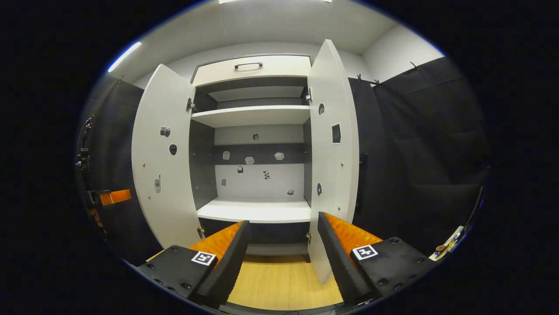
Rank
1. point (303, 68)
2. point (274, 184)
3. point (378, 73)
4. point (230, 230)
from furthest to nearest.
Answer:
point (378, 73)
point (274, 184)
point (303, 68)
point (230, 230)

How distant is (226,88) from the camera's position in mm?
268

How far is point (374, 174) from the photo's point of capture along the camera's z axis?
47.3cm

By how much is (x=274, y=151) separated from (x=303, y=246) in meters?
0.316

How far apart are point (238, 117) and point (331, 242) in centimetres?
29.6

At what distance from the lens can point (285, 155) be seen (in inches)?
15.61

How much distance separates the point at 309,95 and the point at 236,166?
0.948 feet

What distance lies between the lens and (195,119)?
255 millimetres

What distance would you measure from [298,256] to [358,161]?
367 millimetres

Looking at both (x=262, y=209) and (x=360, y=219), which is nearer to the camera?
(x=262, y=209)

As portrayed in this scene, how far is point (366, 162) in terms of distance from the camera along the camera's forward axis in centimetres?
47.5

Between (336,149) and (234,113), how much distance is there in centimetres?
20.6

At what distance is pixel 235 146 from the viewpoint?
1.267 ft

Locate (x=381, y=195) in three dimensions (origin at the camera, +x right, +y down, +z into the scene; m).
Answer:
(0.435, 0.169, 0.472)

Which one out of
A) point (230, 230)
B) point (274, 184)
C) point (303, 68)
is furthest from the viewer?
point (274, 184)

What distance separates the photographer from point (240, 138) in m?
0.386

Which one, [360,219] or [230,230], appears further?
[360,219]

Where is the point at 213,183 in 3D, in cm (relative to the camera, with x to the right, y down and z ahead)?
(-19.5, 7.5, 36.9)

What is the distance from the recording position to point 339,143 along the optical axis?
0.426 feet

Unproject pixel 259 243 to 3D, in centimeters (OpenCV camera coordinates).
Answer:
(-6.0, 26.5, 32.6)

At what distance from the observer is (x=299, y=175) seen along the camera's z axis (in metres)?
0.402

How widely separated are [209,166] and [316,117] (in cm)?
30.7

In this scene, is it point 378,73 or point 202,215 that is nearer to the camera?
point 202,215
